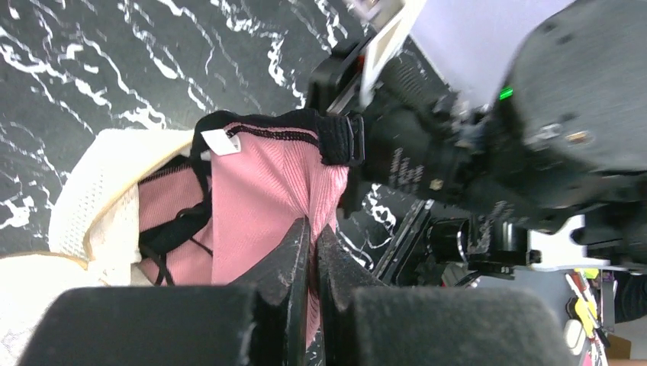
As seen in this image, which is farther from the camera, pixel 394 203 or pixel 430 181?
pixel 394 203

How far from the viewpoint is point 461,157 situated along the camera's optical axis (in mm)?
166

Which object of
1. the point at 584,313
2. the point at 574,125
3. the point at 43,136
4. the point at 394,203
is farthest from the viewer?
the point at 584,313

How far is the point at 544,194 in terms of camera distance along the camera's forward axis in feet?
0.42

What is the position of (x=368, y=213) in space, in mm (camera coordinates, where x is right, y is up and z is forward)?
(68, -37, 438)

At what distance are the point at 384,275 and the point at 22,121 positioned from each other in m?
0.41

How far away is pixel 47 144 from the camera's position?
0.28 m

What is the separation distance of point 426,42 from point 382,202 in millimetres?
294

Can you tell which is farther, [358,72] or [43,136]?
[43,136]

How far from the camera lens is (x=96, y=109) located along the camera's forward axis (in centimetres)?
29.9

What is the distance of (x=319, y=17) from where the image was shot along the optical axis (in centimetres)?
44.5

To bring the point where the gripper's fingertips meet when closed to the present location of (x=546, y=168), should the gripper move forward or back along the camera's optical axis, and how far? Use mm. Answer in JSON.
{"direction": "back", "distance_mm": 40}

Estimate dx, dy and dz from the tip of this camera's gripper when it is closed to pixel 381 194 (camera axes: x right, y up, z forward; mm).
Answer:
(89, 7, 304)

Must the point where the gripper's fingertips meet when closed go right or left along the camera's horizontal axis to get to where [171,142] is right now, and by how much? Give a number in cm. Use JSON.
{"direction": "left", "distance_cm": 9.6}

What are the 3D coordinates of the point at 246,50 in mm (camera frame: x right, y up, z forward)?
(-83, 158, 384)

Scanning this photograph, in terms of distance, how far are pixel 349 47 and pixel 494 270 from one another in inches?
12.33

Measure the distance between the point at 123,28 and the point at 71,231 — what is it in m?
0.21

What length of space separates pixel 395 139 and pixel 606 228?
0.366 ft

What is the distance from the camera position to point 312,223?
13.1 centimetres

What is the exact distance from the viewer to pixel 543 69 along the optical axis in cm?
9.9

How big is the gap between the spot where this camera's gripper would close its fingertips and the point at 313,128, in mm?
45

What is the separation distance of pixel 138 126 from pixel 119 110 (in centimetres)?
2.2

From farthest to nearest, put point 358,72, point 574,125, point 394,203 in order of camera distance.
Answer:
point 394,203, point 358,72, point 574,125

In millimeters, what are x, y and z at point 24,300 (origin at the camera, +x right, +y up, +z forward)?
(-222, -87, 247)

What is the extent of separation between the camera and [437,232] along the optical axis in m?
0.46

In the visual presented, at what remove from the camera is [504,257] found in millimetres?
356
